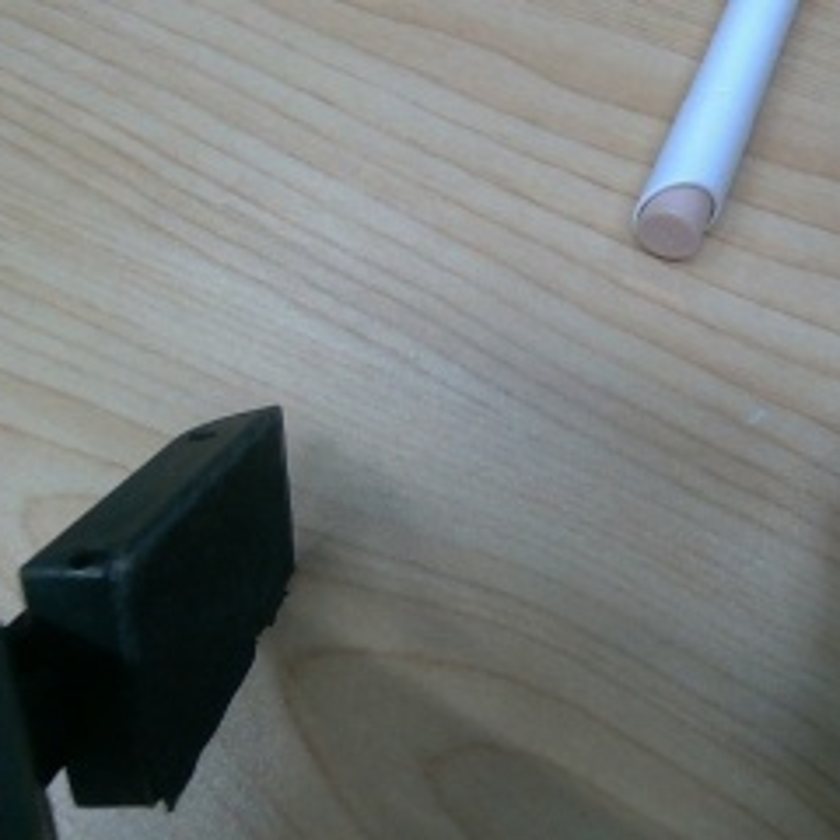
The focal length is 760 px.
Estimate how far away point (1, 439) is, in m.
0.111
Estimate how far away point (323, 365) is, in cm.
11.6
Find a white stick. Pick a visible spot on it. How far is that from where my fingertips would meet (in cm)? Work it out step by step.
Where the fingertips would meet: pixel (579, 477), depth ≈ 11.2 cm
White stick: pixel (684, 197), depth ≈ 11.9 cm
Forward = object depth − fingertip depth = 11.9 − 11.2 = 0.7 cm
Right of the fingertips ≈ 1.7 cm
Down from the fingertips ≈ -4.3 cm
Total distance = √(forward² + right² + down²) = √(0.7² + 1.7² + (-4.3)²) = 4.7 cm
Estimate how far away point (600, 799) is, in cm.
9.1
